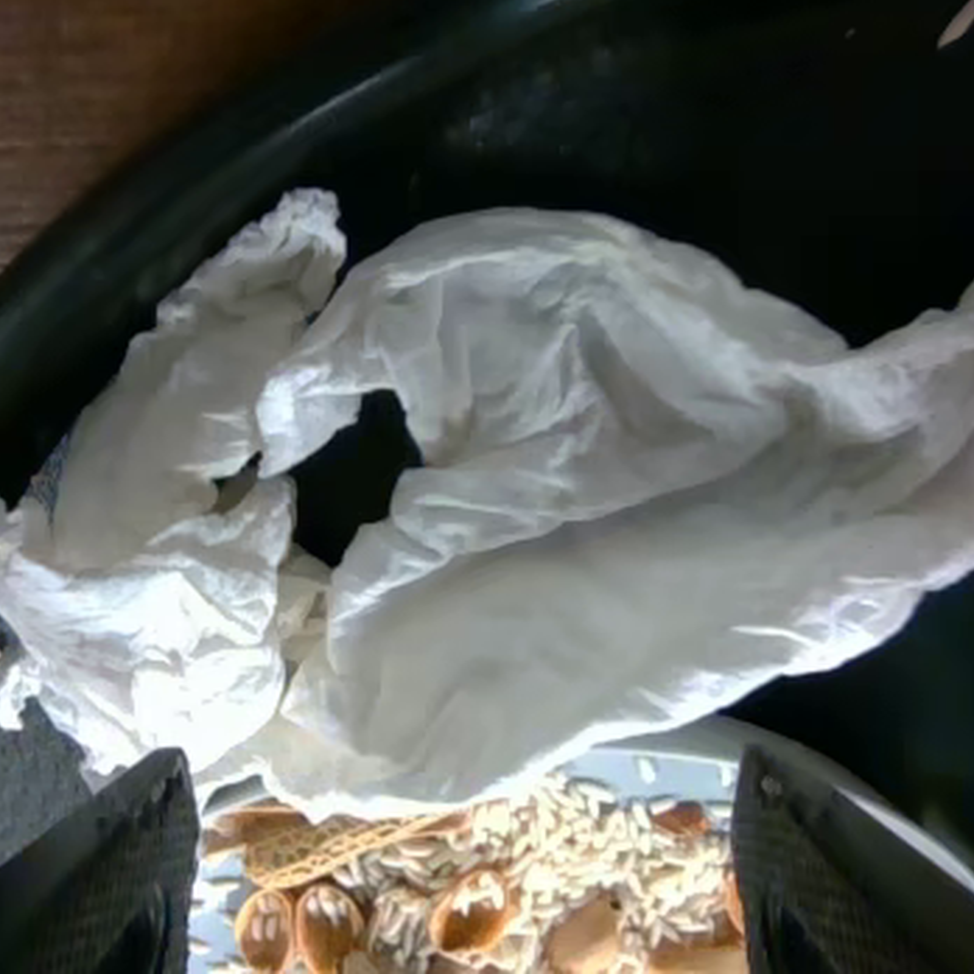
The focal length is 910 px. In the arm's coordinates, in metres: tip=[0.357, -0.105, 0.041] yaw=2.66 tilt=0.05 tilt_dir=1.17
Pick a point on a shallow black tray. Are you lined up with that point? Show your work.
Shallow black tray: pixel (734, 104)
Where the gripper would land: (465, 712)
Gap right in the image: about 0.031 m
Gap up in the image: about 0.062 m
Image right, in the arm's axes = (cos(yaw), sin(yaw)) = (cos(2.66), sin(2.66)) = (-0.886, 0.463)
Image up, in the arm's axes = (-sin(yaw), cos(yaw)) = (-0.463, -0.886)
Move = gap right * image right + gap up * image up = 0.031 * (-0.886, 0.463) + 0.062 * (-0.463, -0.886) = (-0.056, -0.041) m
New position = tip + move = (0.357, -0.105) + (-0.056, -0.041) = (0.301, -0.146) m
Length of the move = sqrt((-0.056)^2 + (-0.041)^2) = 0.069 m
Lined up (within 0.02 m)? 0.069 >= 0.02, so no
